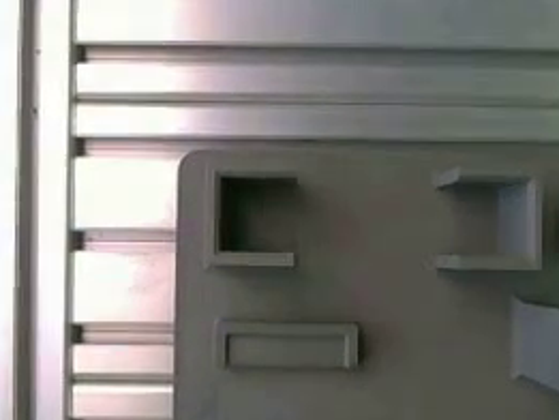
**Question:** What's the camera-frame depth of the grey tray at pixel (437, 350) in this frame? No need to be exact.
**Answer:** It's roughly 35 cm from the lens.

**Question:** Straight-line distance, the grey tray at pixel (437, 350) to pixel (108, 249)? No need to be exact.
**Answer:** Around 15 cm.

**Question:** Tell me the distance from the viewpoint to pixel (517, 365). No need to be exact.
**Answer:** I'd estimate 35 cm.

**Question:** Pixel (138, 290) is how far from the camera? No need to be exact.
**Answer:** 36 cm.

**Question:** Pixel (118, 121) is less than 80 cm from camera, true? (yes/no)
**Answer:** Yes

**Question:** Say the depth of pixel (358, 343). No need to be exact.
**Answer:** That's 35 cm.

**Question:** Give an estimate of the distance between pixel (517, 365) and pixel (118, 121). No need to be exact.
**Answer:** Close to 20 cm.

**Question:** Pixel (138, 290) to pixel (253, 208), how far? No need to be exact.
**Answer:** roughly 6 cm

